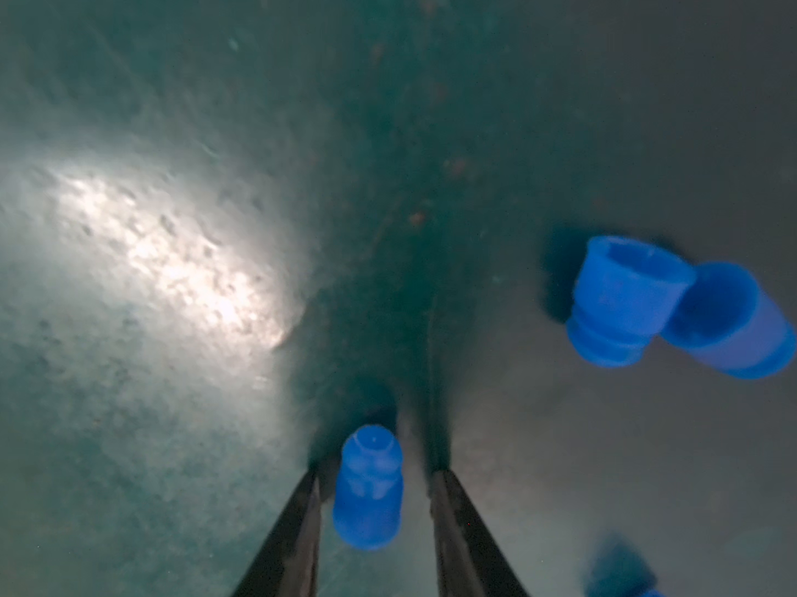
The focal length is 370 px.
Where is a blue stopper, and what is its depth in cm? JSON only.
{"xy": [368, 500], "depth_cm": 7.9}
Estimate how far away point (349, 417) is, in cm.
8.8
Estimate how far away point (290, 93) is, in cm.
6.4
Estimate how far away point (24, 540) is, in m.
0.10
